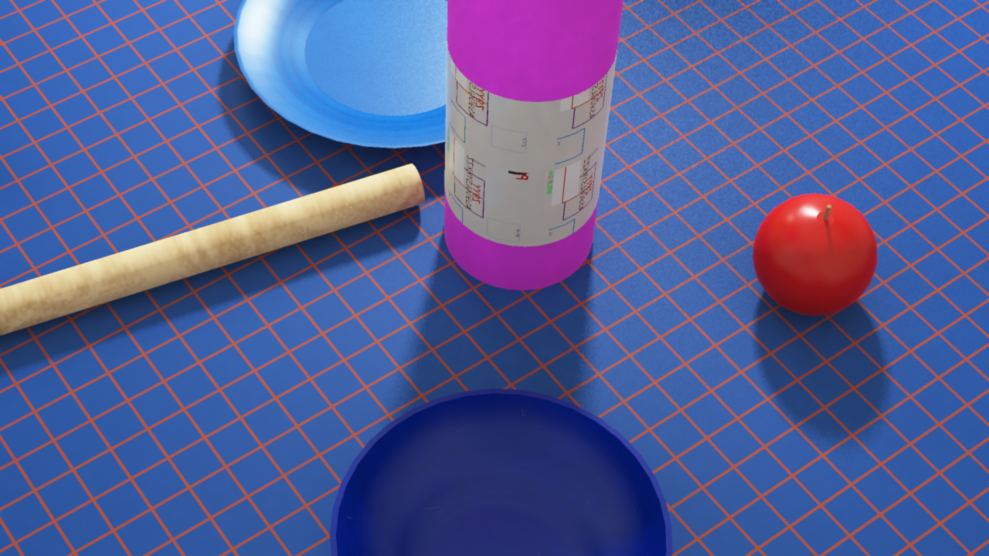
Looking at this photo, what's the depth of point (348, 103)? Give it in centimetres. 103.4 cm from the camera.
depth from camera for point (610, 133)
Give it in centimetres. Around 103.2 cm.
Tell me the distance from the viewpoint to point (388, 303). Give it in centimetres. It's 94.5 cm away.
Please compute the straight-line distance between point (610, 127) and point (348, 103). Give it in centimetres. ~16.3 cm
What's the z-distance of point (648, 214) from the camera? Give it in centimetres. That's 99.2 cm.
Who's closer to the camera, point (610, 127) or point (555, 445)? Point (555, 445) is closer to the camera.
Find the distance between point (648, 214) and point (834, 274). Give it in centimetres. It's about 13.3 cm.
